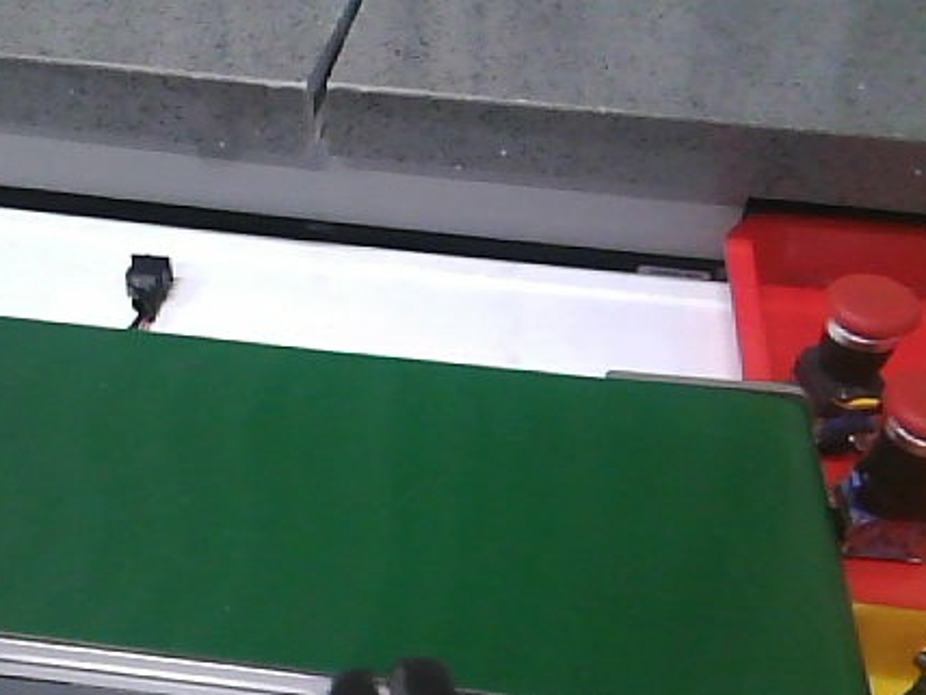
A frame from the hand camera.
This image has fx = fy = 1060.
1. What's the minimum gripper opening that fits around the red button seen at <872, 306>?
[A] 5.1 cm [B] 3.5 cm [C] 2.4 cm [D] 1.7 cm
B
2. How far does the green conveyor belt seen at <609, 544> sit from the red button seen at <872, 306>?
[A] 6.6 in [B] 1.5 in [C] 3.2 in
A
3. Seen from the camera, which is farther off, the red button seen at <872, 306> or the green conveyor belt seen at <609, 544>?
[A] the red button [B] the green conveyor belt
A
